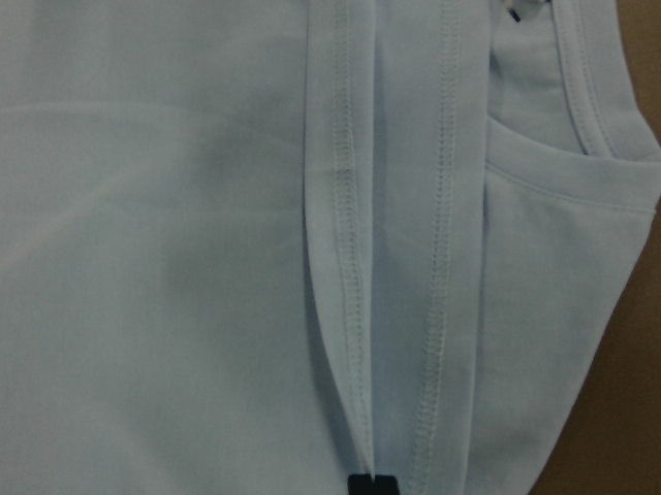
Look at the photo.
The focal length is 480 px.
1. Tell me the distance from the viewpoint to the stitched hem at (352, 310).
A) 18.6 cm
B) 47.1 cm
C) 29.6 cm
A
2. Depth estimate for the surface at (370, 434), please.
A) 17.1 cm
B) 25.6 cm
A
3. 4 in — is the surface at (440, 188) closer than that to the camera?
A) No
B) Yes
A
